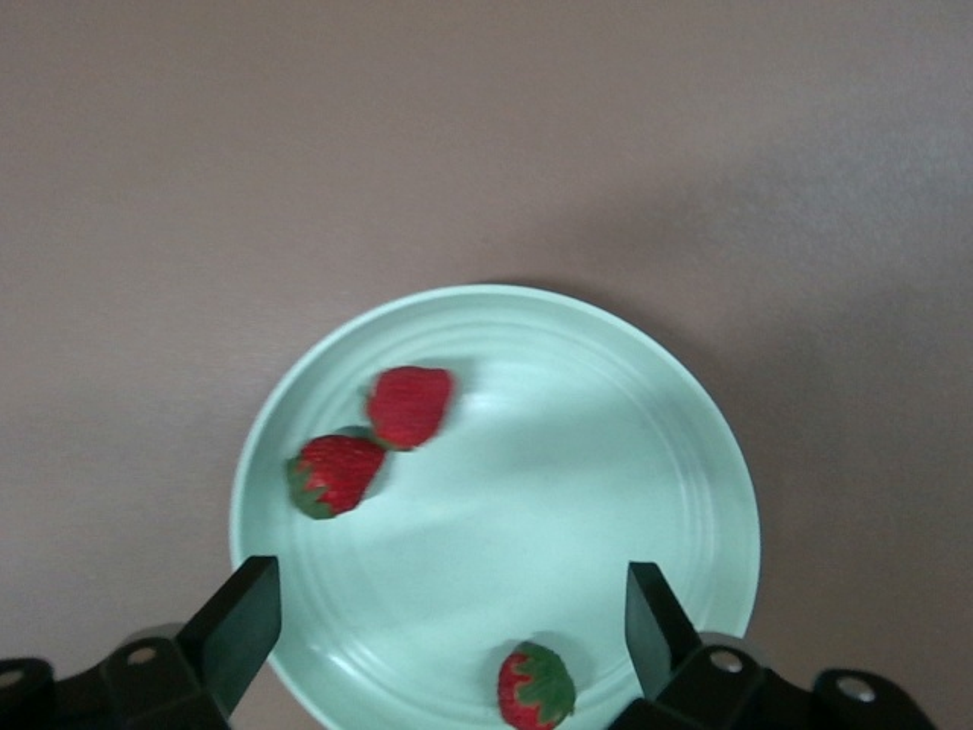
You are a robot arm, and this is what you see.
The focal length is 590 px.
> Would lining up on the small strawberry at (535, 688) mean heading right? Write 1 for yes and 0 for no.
1
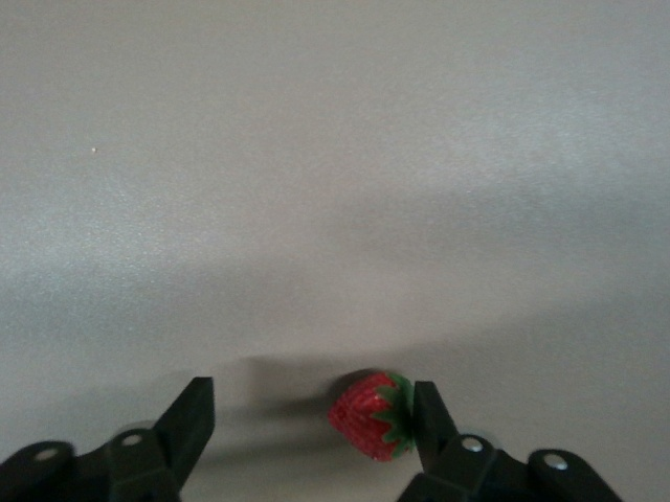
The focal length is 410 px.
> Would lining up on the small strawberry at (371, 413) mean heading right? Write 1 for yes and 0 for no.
1
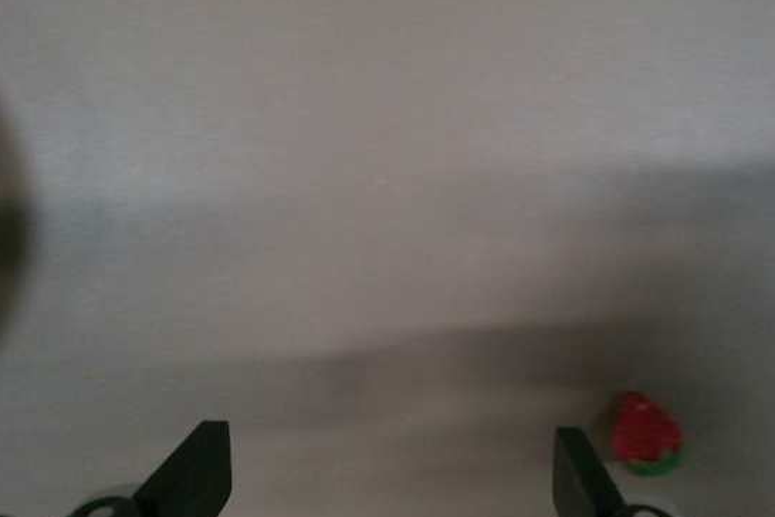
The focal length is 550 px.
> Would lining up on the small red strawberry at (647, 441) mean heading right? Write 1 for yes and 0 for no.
1
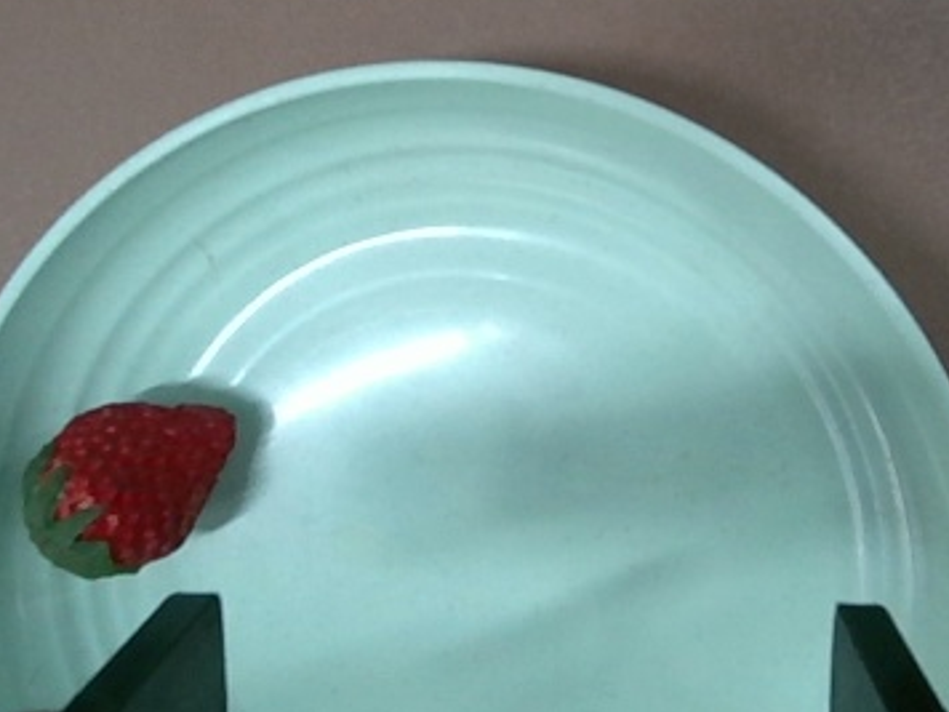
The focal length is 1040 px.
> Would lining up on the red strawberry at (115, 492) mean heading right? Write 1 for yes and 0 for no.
0
